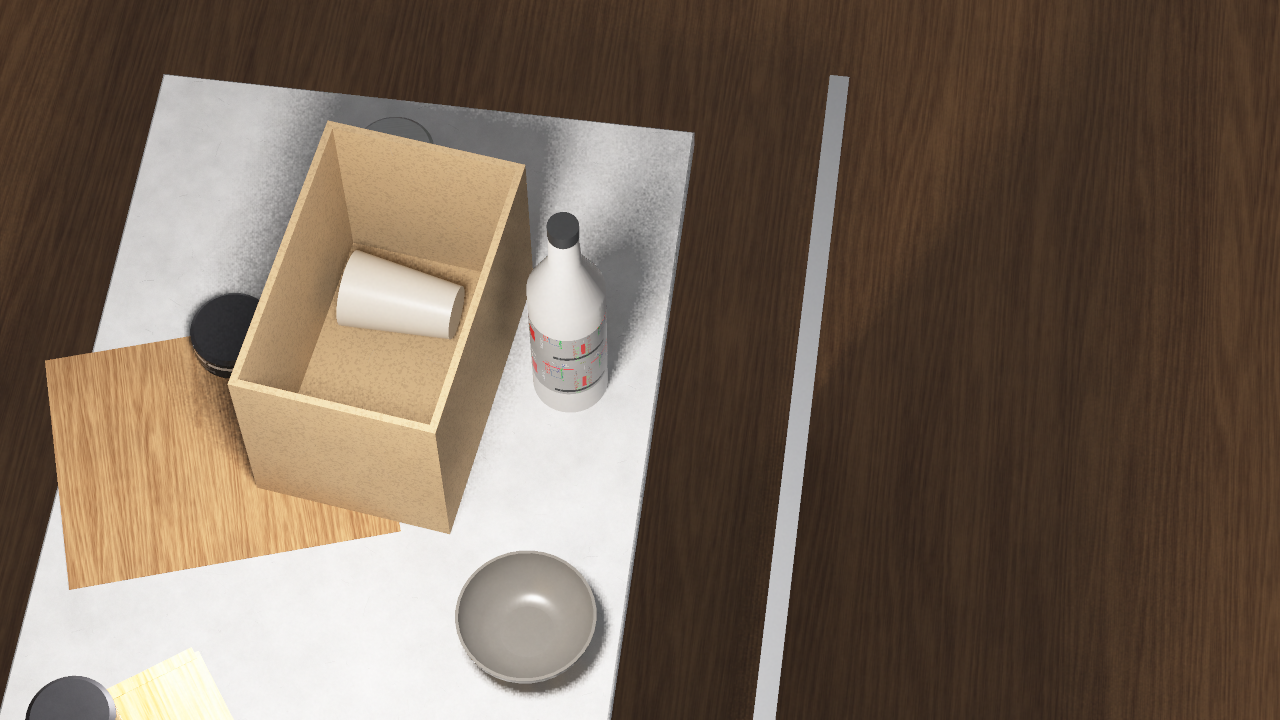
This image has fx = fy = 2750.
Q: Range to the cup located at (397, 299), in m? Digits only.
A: 2.75
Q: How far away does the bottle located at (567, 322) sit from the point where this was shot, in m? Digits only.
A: 2.61
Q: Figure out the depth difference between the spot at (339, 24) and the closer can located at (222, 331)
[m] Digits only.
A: 1.08
